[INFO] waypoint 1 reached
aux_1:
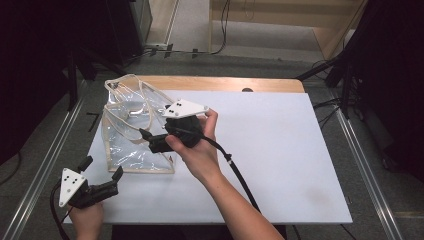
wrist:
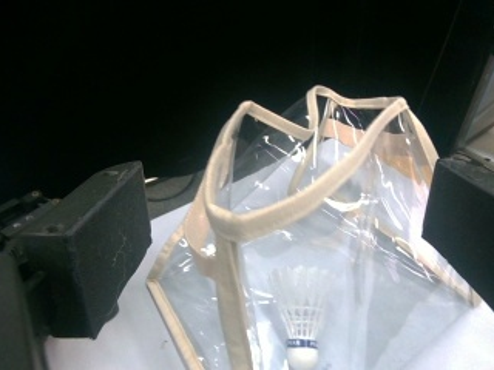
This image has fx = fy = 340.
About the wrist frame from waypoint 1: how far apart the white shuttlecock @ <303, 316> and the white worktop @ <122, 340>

16.5 cm

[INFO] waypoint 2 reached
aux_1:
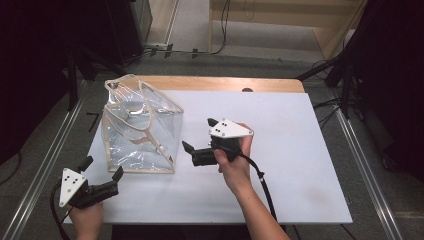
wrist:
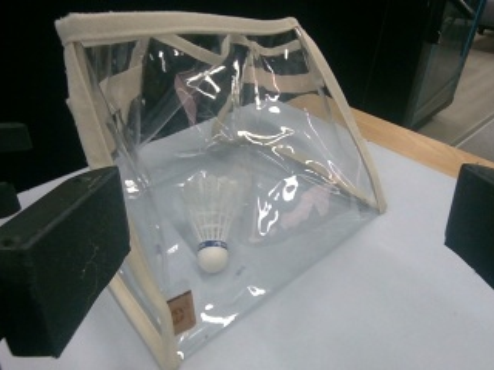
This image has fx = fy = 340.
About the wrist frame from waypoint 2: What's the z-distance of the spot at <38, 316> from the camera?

6.1 cm

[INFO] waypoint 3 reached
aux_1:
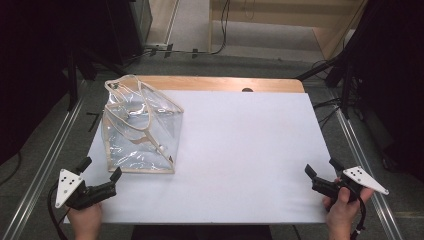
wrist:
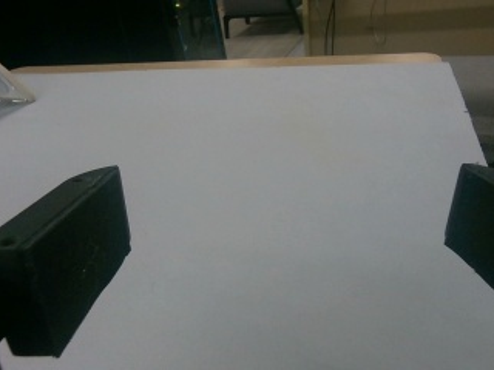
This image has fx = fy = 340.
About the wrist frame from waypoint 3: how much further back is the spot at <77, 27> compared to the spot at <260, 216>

115.4 cm

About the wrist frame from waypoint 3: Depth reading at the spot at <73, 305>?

6.9 cm

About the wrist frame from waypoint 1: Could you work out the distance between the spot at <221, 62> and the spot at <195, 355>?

88.9 cm

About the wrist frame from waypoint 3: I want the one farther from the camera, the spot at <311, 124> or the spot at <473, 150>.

the spot at <311, 124>

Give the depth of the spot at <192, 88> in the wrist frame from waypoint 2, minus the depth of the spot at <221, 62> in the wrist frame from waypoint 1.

-63.9 cm

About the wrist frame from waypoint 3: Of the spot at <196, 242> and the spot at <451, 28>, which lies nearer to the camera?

the spot at <196, 242>

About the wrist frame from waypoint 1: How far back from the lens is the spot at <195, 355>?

28.1 cm

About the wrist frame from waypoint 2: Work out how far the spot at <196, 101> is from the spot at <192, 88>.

1.9 cm

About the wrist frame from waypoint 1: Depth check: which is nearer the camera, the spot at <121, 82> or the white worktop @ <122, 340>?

the white worktop @ <122, 340>

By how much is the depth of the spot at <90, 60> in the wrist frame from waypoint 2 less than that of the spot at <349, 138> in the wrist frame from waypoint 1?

25.5 cm

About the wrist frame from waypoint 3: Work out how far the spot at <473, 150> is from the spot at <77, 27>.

153.6 cm

